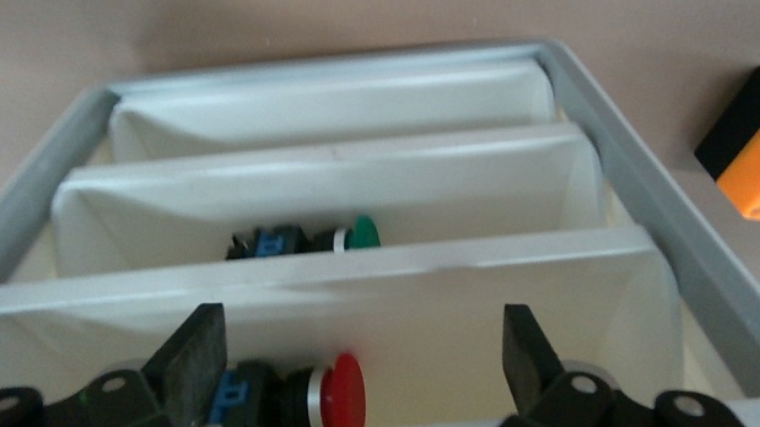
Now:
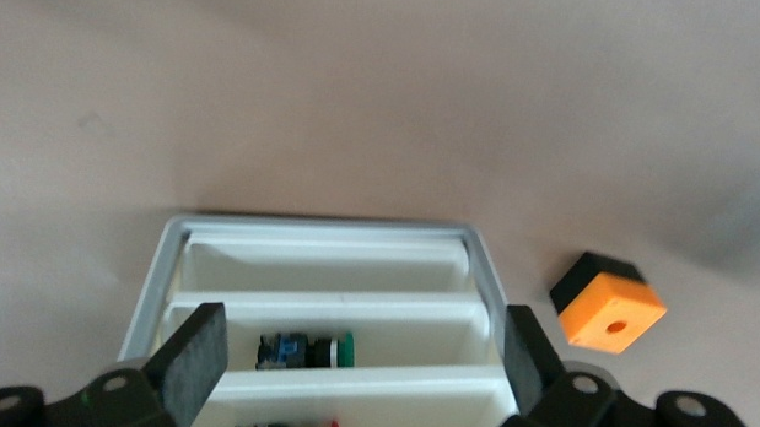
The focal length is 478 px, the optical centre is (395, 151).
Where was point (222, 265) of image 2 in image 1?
[180, 145]
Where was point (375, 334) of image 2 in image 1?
[408, 214]
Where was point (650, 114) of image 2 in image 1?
out of view
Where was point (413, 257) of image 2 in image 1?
[462, 99]
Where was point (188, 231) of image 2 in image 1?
[115, 96]
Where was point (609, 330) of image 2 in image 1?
out of view
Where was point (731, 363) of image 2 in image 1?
out of view
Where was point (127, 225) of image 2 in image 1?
[55, 110]
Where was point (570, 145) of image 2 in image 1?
out of view
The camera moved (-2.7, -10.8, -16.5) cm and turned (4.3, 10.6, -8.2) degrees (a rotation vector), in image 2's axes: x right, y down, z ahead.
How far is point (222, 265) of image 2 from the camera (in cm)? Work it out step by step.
Match in image 1: (180, 145)
Lens distortion: small
Without the rotation = (180, 145) rotated by (-4.3, -10.6, 8.2) degrees = (64, 141)
Parallax in x = 64 - 222 = -158 px
Pixels from centre = 64 - 395 = -331 px
Depth = (focal length · move right - pixels from centre · move ahead) / parallax = (478 · (-2.7) - (-331) · (-16.5)) / (-158) = (-1290.6 - 5461.5) / (-158) = -6752.1 / (-158) = 42.7 cm
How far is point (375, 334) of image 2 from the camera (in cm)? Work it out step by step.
Match in image 1: (408, 214)
Lens distortion: small
Without the rotation = (408, 214) rotated by (-4.3, -10.6, 8.2) degrees = (307, 247)
Parallax in y = 247 - 334 = -87 px
Pixels from centre = 247 - 151 = 96 px
Depth = (focal length · move down - pixels from centre · move ahead) / parallax = (478 · (-10.8) - 96 · (-16.5)) / (-87) = (-5162.4 - (-1584)) / (-87) = -3578.4 / (-87) = 41.1 cm
